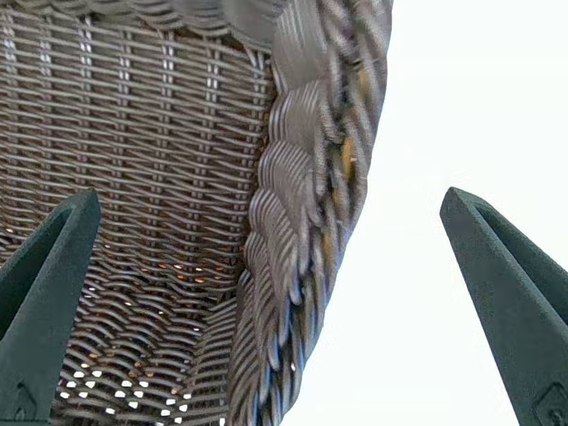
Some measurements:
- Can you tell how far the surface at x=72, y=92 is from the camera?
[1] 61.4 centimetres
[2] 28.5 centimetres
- 2
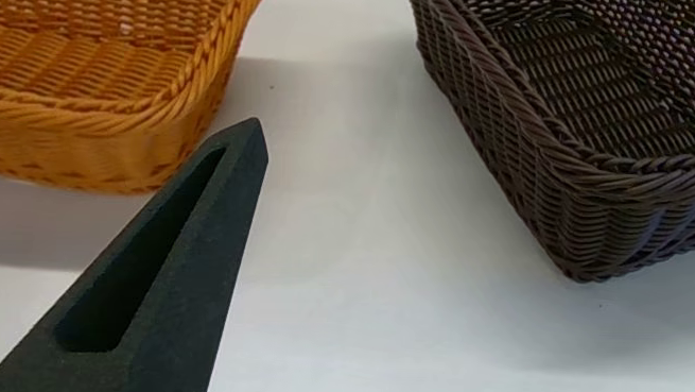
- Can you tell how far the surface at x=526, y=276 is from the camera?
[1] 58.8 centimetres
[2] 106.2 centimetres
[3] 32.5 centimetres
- 3
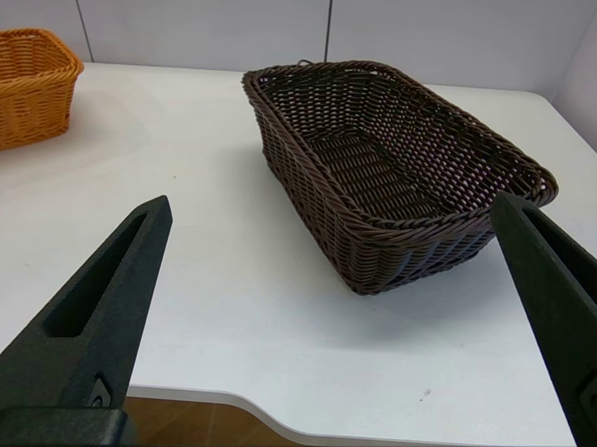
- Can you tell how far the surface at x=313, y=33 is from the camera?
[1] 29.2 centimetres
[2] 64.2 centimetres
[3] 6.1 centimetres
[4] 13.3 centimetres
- 2
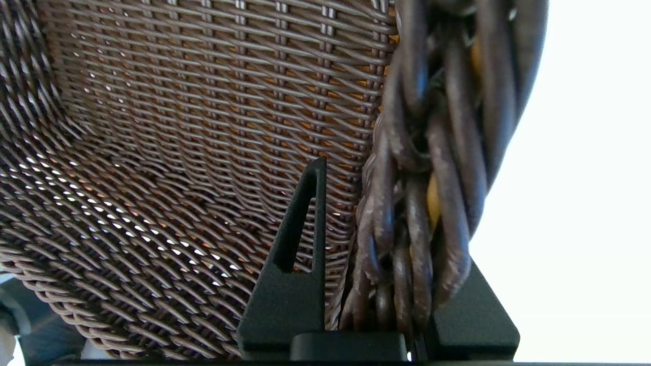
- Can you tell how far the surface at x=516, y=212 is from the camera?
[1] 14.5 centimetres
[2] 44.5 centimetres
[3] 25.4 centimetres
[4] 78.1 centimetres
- 3
